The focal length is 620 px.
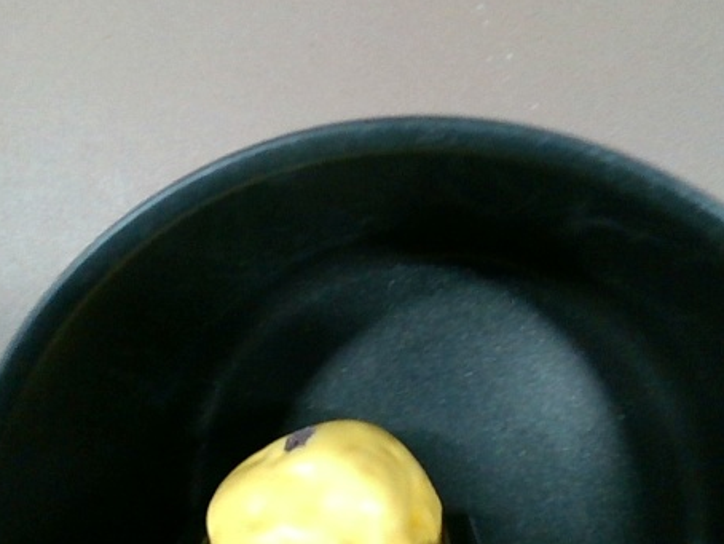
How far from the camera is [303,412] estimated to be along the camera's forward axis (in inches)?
7.15

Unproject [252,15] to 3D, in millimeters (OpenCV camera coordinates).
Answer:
(-36, -85, 211)

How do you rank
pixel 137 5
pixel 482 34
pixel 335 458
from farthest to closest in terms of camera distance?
pixel 137 5, pixel 482 34, pixel 335 458

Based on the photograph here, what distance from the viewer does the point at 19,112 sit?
223 mm

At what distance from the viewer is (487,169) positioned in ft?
0.343

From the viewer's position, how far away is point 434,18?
0.199 meters

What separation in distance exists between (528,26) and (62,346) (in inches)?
6.26

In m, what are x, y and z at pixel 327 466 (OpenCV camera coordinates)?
(-0.007, 0.041, 0.127)

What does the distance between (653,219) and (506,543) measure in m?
0.108

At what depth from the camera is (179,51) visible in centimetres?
21.4

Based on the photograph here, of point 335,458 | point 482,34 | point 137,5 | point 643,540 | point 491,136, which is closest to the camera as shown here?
point 491,136

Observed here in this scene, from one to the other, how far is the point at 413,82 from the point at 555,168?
0.357 feet

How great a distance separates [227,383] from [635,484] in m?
0.117

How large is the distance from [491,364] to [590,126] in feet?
0.251

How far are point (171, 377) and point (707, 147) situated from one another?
6.41 inches

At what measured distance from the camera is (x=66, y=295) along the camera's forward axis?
11.3cm

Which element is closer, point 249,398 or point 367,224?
point 367,224

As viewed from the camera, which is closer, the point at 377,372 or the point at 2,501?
the point at 2,501

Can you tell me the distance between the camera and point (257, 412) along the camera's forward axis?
0.588ft

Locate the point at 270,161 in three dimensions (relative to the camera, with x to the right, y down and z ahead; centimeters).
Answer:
(-1.5, -1.8, 10.3)

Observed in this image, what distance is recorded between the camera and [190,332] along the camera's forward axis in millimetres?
154

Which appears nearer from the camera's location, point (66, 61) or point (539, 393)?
point (539, 393)

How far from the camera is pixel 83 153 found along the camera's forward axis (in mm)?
215
